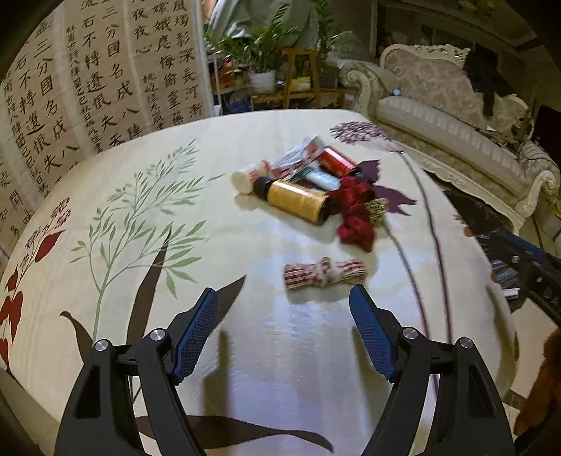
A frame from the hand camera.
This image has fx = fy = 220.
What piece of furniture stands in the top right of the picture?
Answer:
It is an ornate cream sofa with a carved frame.
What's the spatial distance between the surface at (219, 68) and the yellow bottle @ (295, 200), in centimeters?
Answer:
160 cm
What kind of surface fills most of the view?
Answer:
It is a table with a white covering printed with leaves and flowers.
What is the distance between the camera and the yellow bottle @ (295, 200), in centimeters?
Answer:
17 cm
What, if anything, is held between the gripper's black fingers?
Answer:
Nothing, the fingers are empty.
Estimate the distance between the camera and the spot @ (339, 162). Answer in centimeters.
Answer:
21 cm
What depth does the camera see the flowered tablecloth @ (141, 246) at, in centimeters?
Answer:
17 cm
